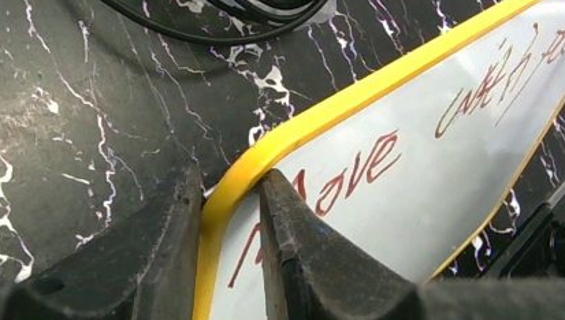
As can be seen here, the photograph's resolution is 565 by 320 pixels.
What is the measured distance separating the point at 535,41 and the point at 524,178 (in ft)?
1.346

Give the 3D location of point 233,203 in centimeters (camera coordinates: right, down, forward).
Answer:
(-1.2, 1.0, 14.0)

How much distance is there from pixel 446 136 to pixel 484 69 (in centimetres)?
3.2

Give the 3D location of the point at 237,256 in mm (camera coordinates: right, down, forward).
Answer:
(-12, 25, 161)

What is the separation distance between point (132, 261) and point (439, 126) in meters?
0.173

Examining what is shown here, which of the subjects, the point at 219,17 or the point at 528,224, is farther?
the point at 528,224

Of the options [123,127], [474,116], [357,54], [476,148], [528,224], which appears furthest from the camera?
[528,224]

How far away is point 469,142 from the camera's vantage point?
286mm

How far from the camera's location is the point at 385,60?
21.17 inches

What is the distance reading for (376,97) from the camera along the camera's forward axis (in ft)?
0.548

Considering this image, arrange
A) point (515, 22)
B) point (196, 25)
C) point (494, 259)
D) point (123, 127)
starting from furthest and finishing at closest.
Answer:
point (494, 259)
point (196, 25)
point (123, 127)
point (515, 22)

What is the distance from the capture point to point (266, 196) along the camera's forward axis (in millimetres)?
125

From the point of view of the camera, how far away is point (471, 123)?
26.9 centimetres

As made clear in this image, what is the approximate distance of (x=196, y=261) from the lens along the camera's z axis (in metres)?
0.133

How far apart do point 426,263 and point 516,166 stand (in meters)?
0.094

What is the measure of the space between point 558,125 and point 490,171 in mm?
412

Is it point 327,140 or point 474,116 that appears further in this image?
point 474,116

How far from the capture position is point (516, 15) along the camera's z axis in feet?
0.726

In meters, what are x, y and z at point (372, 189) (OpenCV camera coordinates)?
(0.032, 0.010, 0.219)

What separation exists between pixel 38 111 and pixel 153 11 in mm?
107

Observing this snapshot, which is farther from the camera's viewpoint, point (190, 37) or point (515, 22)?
point (190, 37)

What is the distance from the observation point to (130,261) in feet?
0.279

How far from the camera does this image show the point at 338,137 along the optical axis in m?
0.167
